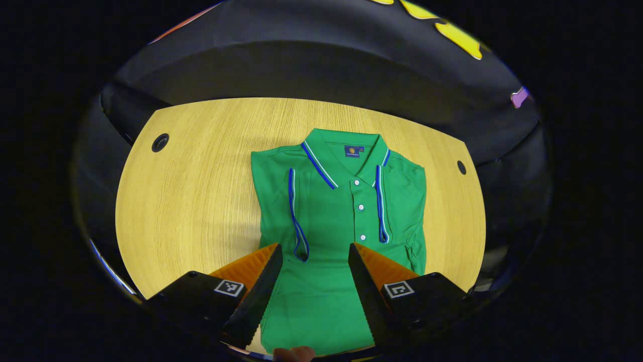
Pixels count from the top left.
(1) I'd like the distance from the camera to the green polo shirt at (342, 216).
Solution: The green polo shirt at (342, 216) is at a depth of 238 millimeters.
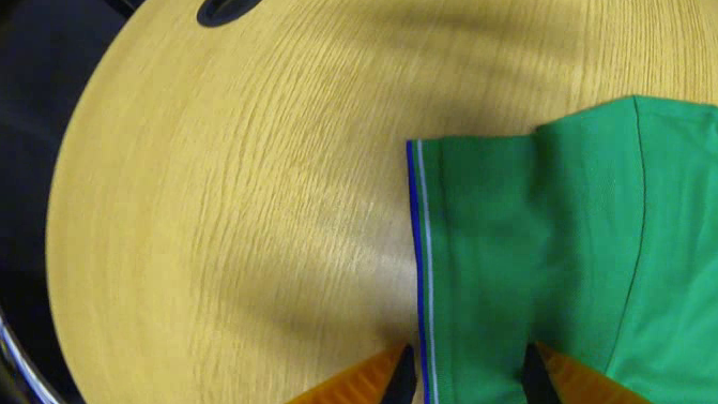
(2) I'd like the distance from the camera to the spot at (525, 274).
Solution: The spot at (525, 274) is at a depth of 116 millimeters.
